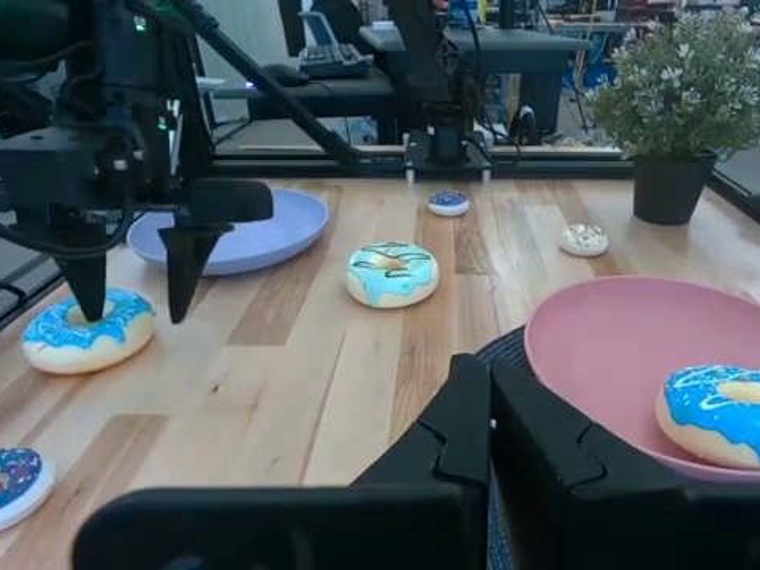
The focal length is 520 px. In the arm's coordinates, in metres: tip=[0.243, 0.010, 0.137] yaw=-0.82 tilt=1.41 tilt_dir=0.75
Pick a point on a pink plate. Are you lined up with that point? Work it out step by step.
Pink plate: pixel (619, 330)
Where the gripper would land, going straight down: below the image
Error right in the image ≈ 0.129 m
Error up in the image ≈ 0.229 m
Image right, in the arm's axes = (cos(yaw), sin(yaw)) = (cos(-0.82), sin(-0.82)) = (0.682, -0.731)
Image up, in the arm's axes = (-sin(yaw), cos(yaw)) = (0.731, 0.682)
Move = error right × image right + error up × image up = 0.129 × (0.682, -0.731) + 0.229 × (0.731, 0.682) = (0.255, 0.062) m
Target = tip + move = (0.243, 0.010) + (0.255, 0.062) = (0.498, 0.072) m
Length of the move = √(0.255² + 0.062²) = 0.262 m
Lined up (within 0.02 m)? 0.262 ≥ 0.02, so no
